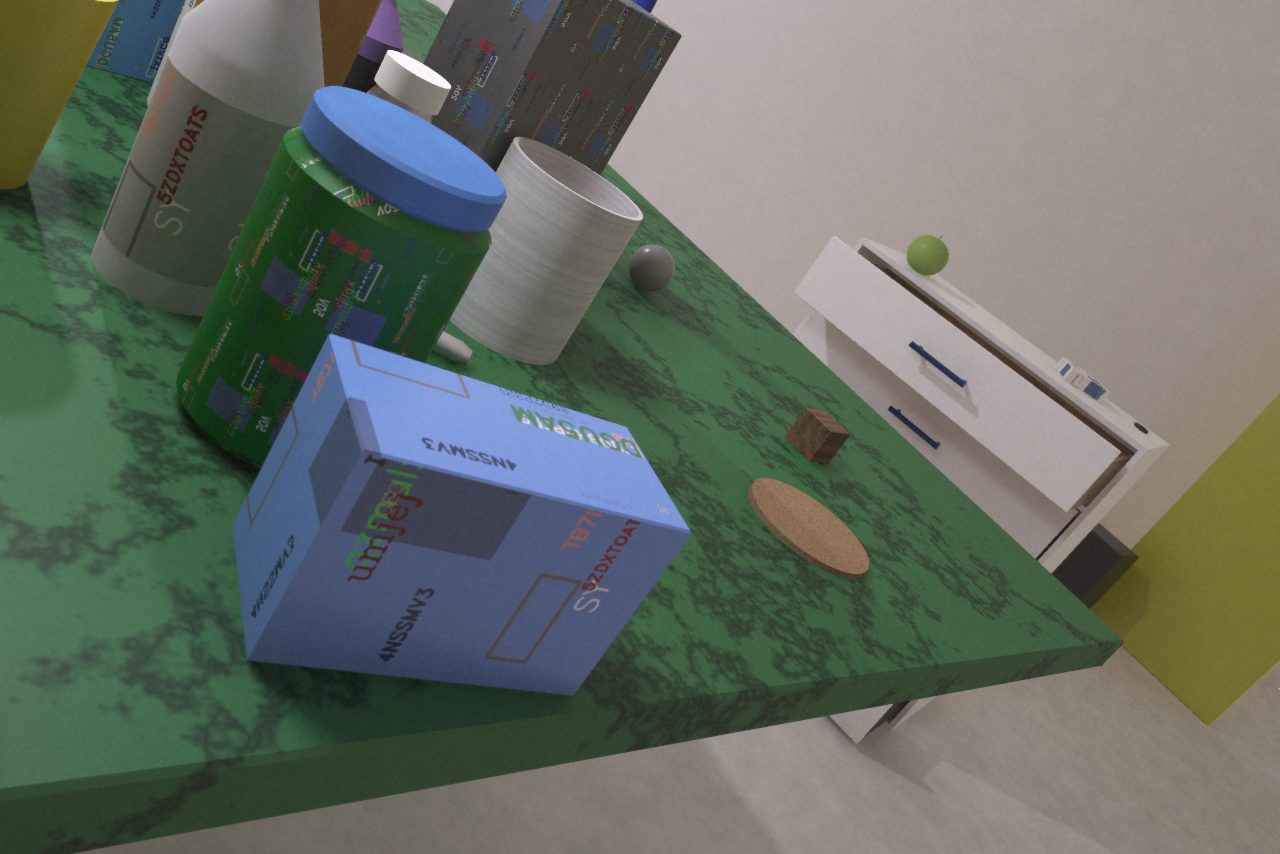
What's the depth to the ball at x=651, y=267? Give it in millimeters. 847
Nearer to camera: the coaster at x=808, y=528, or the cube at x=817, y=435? coaster
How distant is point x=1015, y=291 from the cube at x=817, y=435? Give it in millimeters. 2651
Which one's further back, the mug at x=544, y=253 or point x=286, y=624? mug at x=544, y=253
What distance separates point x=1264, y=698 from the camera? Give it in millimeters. 3718
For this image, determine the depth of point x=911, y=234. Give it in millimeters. 3026
